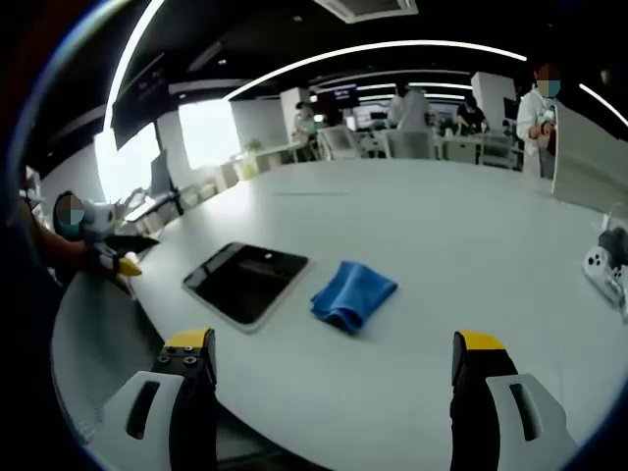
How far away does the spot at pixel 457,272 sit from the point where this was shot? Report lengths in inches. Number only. 10.3
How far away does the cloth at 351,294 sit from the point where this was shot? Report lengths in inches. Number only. 9.0
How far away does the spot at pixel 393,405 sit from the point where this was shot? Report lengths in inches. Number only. 5.3
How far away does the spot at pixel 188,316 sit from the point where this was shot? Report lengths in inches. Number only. 10.3
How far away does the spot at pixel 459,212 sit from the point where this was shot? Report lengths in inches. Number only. 16.3
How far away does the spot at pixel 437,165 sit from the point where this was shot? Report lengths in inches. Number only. 32.3
